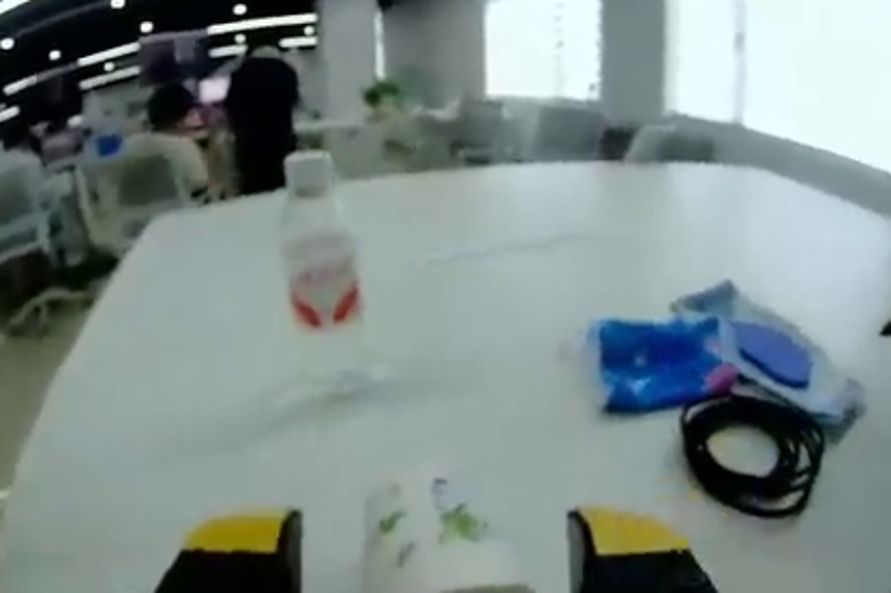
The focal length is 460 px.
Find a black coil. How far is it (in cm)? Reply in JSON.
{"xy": [778, 493], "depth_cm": 20.9}
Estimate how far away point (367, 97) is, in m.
3.366
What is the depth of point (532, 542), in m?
0.215
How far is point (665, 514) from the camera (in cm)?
22.0
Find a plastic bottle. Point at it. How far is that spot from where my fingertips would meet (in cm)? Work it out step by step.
Where the fingertips would meet: pixel (422, 496), depth: about 12.4 cm
Plastic bottle: pixel (324, 300), depth: about 28.9 cm
Forward = object depth - fingertip depth = 28.9 - 12.4 = 16.5 cm
Right of the fingertips: about -6.7 cm
Down from the fingertips: about -6.3 cm
Straight-line distance = sqrt(forward^2 + right^2 + down^2) = sqrt(16.5^2 + (-6.7)^2 + (-6.3)^2) = 18.9 cm
